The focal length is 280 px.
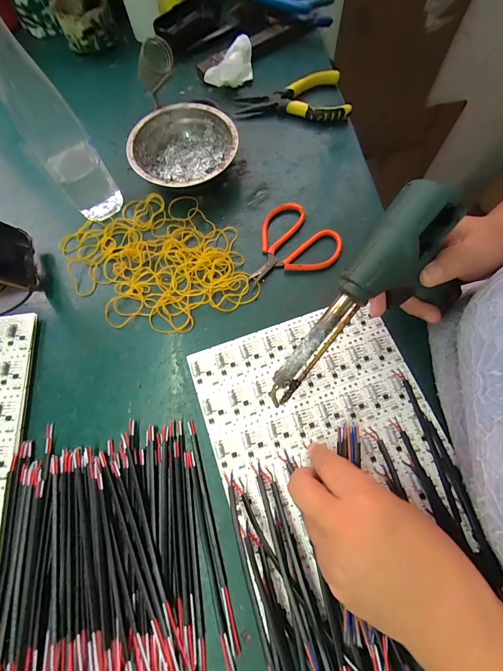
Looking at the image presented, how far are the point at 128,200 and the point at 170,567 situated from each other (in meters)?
0.390

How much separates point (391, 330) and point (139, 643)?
338 mm

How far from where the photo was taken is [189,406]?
275mm

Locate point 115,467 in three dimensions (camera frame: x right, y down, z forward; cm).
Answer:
(-12.2, 11.8, 25.3)

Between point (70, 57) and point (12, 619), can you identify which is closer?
point (12, 619)

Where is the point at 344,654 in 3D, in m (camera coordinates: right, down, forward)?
(0.065, 0.222, 0.197)

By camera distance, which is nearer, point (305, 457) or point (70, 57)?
point (305, 457)

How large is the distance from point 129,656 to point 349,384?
0.274 metres

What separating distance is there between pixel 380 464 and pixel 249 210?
30.6 cm

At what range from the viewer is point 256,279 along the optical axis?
0.315 m

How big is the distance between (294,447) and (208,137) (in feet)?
1.243

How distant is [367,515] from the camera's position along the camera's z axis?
169 mm

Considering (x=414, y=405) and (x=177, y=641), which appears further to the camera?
(x=414, y=405)

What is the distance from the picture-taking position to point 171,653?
0.206 metres

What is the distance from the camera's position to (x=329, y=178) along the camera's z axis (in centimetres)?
35.4

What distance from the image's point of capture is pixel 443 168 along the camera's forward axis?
758 mm

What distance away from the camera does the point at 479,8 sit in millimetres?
462

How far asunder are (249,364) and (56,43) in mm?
591

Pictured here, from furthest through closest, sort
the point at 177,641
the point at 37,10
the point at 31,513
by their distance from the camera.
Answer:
the point at 37,10 > the point at 31,513 > the point at 177,641

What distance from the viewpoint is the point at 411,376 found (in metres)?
0.276

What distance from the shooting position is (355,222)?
0.334 meters

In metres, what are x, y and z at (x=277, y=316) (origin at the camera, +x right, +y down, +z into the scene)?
(0.027, -0.020, 0.304)

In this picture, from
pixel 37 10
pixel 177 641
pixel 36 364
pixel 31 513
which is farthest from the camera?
pixel 37 10
